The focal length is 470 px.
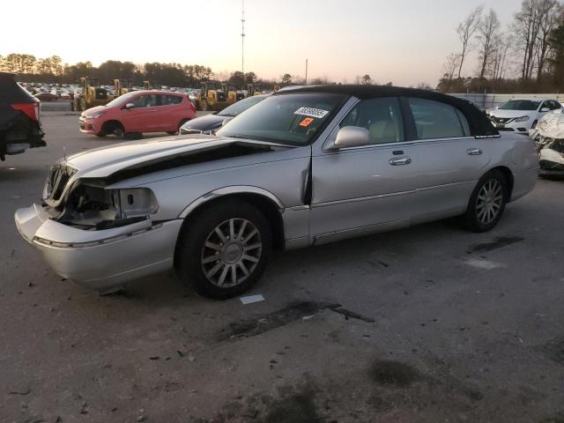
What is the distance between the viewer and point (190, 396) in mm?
2494

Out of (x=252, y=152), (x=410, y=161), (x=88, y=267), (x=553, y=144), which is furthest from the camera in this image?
(x=553, y=144)

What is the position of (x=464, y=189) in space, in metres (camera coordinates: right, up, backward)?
(1.97, 0.24, -5.05)

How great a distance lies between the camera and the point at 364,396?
252 cm

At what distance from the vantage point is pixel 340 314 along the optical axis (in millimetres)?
3439

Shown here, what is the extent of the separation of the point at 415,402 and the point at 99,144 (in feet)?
41.4

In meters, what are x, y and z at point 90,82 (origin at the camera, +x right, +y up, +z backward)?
(-15.21, 10.24, -37.16)

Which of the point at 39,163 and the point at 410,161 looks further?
the point at 39,163

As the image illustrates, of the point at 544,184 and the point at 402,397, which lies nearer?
the point at 402,397

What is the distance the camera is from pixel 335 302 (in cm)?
362

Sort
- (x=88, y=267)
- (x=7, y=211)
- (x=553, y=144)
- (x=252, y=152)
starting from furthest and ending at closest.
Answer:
(x=553, y=144)
(x=7, y=211)
(x=252, y=152)
(x=88, y=267)

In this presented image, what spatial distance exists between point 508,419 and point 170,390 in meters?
1.75

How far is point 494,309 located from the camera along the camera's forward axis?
3551 mm

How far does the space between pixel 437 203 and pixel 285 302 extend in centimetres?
213

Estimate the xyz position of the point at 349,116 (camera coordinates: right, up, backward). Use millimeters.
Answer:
(598, 841, -4156)

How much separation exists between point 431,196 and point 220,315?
2525mm

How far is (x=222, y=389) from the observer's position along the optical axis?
2.55 meters

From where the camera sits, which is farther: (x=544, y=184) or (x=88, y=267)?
(x=544, y=184)

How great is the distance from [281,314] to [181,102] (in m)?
14.0

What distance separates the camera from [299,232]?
12.7 ft

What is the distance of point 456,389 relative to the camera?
2.58m

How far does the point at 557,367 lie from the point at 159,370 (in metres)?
2.35

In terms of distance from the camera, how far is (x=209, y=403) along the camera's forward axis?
244 centimetres
